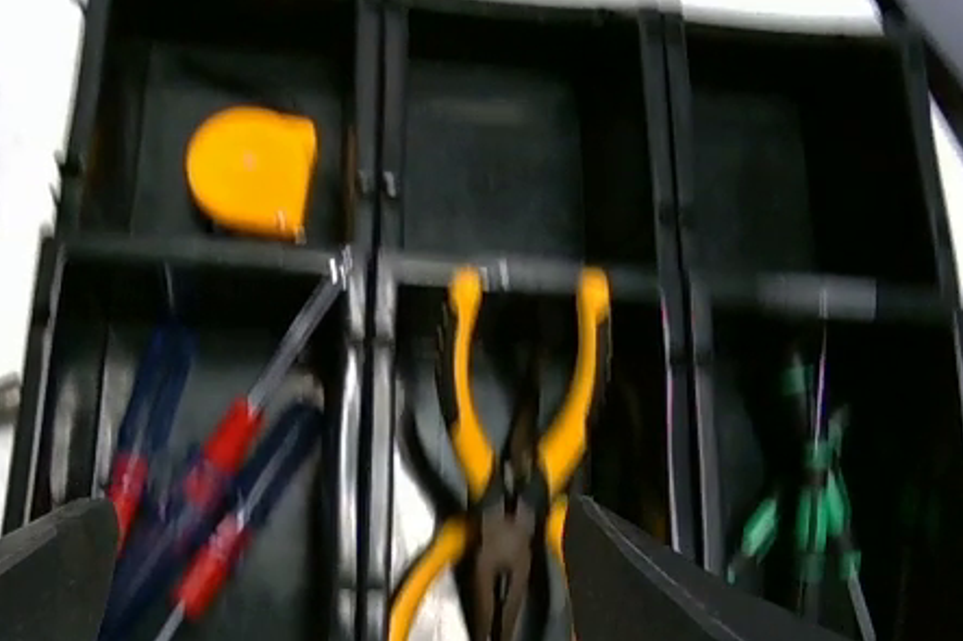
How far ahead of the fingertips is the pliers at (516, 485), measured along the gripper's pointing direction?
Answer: around 11.2 cm
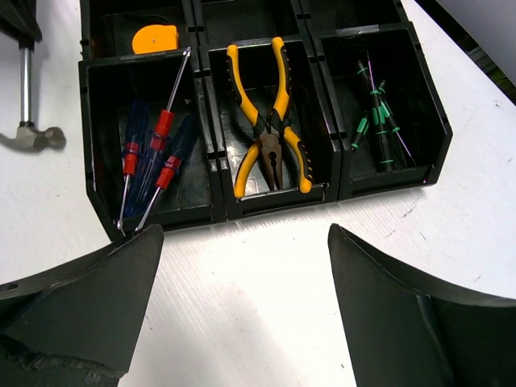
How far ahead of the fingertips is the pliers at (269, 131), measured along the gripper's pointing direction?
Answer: around 19.2 cm
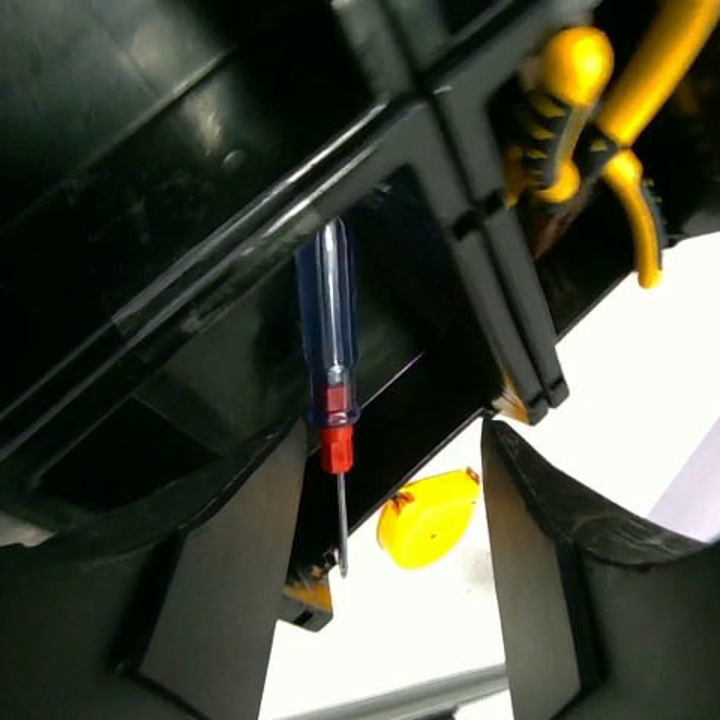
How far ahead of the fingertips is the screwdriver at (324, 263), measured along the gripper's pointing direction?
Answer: around 7.1 cm
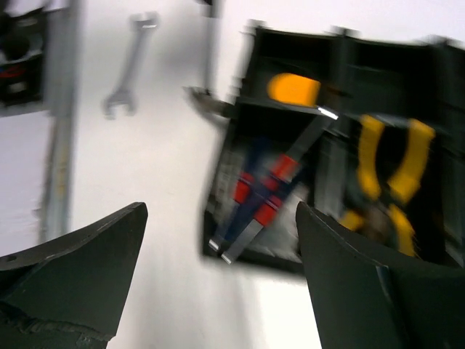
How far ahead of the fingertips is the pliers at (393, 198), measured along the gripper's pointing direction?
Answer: around 9.1 cm
